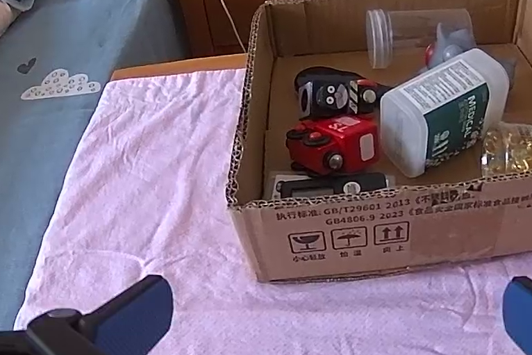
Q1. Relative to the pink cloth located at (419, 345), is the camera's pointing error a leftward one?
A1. yes

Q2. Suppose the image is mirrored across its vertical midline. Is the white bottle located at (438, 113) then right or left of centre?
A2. left

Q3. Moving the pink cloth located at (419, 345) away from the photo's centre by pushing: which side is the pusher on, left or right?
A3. left

